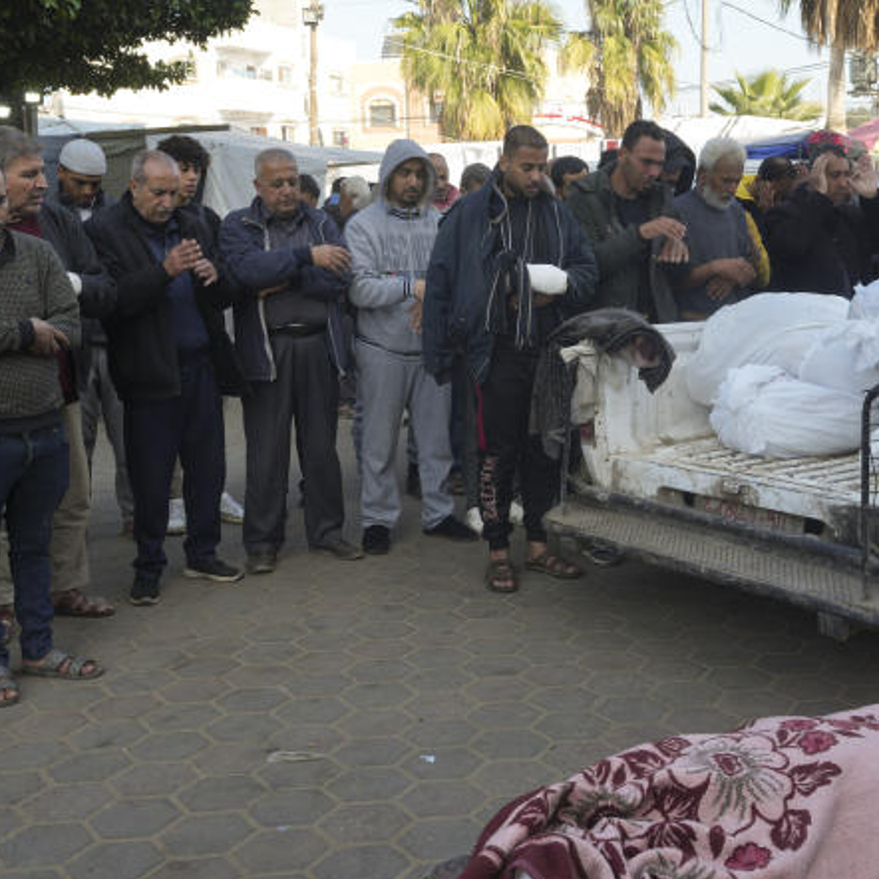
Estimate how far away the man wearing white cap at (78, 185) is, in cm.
564.5
